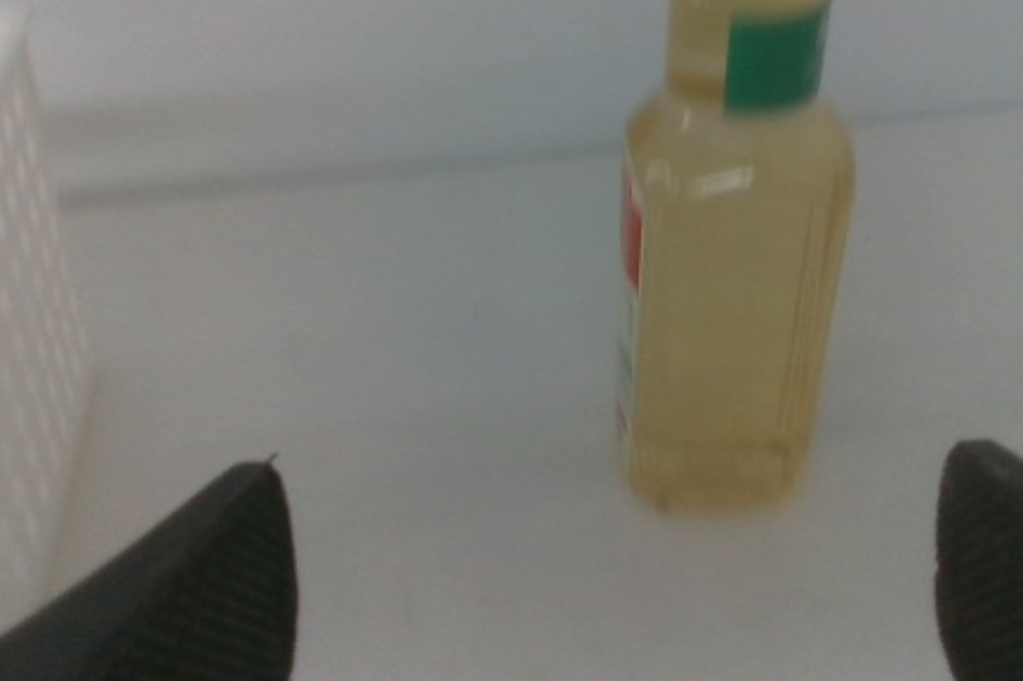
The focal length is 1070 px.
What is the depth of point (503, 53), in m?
0.504
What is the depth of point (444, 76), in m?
0.505
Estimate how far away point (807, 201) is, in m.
0.282
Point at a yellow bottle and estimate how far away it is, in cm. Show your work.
Location: (734, 281)
Edge pixels: (622, 184), (853, 192)
Size in the image = sqrt((853 - 622)**2 + (192 - 184)**2) = 231 px
Physical size ~ 6.3 cm
Depth = focal length * physical size / size in the image = 1070 * 6.3 / 231 = 29.2 cm
